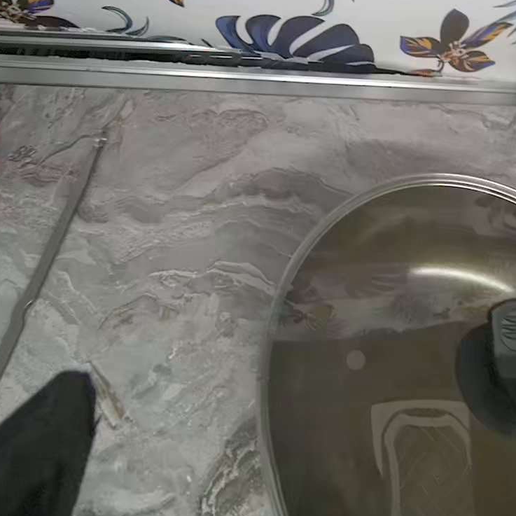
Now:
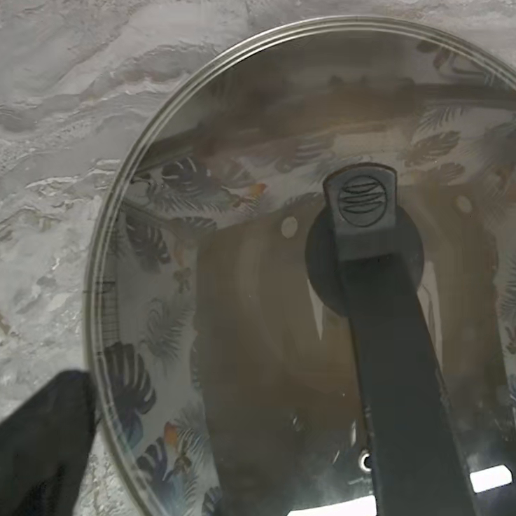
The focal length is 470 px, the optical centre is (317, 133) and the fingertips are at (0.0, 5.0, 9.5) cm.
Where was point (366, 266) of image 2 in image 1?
out of view
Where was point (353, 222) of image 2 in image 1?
[508, 346]
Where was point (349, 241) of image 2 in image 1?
[507, 362]
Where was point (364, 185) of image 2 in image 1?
out of view
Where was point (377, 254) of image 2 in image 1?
out of view
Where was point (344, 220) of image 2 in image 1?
[501, 344]
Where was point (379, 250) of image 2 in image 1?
out of view
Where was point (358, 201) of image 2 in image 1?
[515, 330]
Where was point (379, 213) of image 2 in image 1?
out of view
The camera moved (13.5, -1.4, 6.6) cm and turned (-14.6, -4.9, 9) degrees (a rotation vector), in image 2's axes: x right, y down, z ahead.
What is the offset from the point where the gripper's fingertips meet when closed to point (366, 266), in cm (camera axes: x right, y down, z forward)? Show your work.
Match in image 1: out of view, so can't triangulate
Depth ≈ 22.0 cm
Right of the camera ≈ 2.3 cm
Down from the camera ≈ 5.8 cm
Offset = (right, down, depth) − fingertips = (2.3, 5.8, 22.0) − (0.0, 5.0, 9.5) = (2.3, 0.8, 12.5) cm
Between the fingers? no
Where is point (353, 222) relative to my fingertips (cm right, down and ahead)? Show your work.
Match in image 1: (508, 346)
Lens distortion: small
Without the rotation = (508, 346) rotated by (14.6, 4.9, -9) degrees = (562, 186)
Parallax in x = 562 − 353 = 209 px
Pixels from centre = 562 − 317 = 245 px
Depth = (focal length × move right − pixels from centre × move ahead) ÷ parallax = (470 × 13.5 − 245 × 6.6) ÷ 209 = (6345 − 1617) ÷ 209 = 4728 ÷ 209 = 22.6 cm
Right of the camera ≈ 1.7 cm
Down from the camera ≈ 4.0 cm
Offset = (right, down, depth) − fingertips = (1.7, 4.0, 22.6) − (0.0, 5.0, 9.5) = (1.7, -1.0, 13.1) cm
Between the fingers? no
